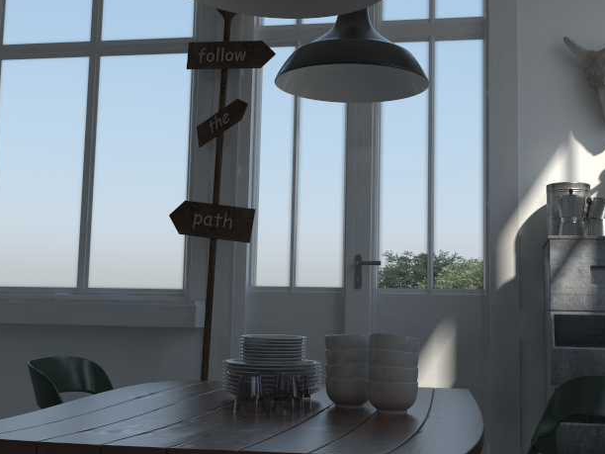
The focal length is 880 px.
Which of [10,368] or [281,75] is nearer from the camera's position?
[281,75]

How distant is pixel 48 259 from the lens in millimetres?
4938

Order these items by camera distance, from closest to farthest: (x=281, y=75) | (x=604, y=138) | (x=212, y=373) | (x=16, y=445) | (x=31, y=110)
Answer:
1. (x=16, y=445)
2. (x=281, y=75)
3. (x=604, y=138)
4. (x=212, y=373)
5. (x=31, y=110)

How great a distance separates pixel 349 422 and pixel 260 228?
2.56 meters

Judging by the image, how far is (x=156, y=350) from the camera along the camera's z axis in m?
4.68

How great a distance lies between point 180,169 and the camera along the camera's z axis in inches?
190

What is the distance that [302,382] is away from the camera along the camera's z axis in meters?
9.75

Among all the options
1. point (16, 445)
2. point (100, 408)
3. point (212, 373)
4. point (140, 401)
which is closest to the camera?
point (16, 445)

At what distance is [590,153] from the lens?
14.0 feet

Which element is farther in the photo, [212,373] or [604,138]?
[212,373]

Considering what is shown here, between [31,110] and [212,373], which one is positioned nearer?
[212,373]

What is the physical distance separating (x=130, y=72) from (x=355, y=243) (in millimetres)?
1623

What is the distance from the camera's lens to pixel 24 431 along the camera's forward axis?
193 cm

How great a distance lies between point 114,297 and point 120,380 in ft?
1.45

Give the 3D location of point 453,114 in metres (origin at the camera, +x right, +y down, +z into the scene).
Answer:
(0.78, -0.59, 4.50)

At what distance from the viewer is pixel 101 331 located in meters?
4.76

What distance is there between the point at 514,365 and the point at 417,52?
1.68m

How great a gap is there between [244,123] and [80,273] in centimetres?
123

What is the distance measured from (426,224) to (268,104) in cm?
108

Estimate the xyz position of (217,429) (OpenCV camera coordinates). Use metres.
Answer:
(-0.19, 0.46, 2.01)

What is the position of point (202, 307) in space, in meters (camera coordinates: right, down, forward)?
(-0.52, 0.41, 4.57)

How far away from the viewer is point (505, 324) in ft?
14.0

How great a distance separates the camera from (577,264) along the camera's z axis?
3.61m
